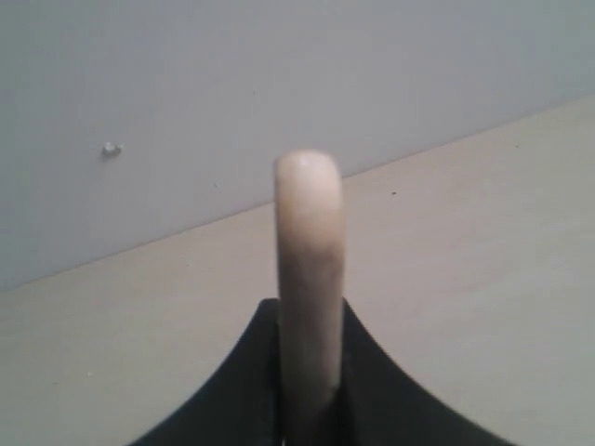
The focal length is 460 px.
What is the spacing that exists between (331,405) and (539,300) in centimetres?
24.4

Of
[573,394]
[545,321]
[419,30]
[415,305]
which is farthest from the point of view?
[419,30]

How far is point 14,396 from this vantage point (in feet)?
1.404

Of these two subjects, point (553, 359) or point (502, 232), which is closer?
point (553, 359)

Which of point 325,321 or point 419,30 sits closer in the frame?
point 325,321

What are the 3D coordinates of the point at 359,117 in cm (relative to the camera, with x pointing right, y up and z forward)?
(6.3, 8.8, 45.9)

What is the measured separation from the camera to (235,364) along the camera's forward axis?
0.085 meters

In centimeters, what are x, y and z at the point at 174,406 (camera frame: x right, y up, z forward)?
(-8.8, -14.6, 33.5)

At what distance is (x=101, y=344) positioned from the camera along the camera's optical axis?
17.27 inches

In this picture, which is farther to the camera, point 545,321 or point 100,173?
point 100,173

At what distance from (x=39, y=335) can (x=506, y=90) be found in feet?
1.776

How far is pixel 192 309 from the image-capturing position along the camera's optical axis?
421mm

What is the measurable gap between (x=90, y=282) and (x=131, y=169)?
5.98 inches

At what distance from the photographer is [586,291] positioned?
27.3 centimetres

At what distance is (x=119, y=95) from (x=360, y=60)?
0.790ft

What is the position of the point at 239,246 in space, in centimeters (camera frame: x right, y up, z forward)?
(-5.9, -4.4, 47.8)

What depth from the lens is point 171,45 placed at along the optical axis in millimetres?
430

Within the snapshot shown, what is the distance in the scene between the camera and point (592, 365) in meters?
0.236

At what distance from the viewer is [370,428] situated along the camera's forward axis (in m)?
0.064

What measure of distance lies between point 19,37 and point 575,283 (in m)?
0.502

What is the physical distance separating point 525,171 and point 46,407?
17.80 inches

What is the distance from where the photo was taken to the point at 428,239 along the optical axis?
0.367 m

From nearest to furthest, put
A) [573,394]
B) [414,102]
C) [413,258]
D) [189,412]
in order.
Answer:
1. [189,412]
2. [573,394]
3. [413,258]
4. [414,102]
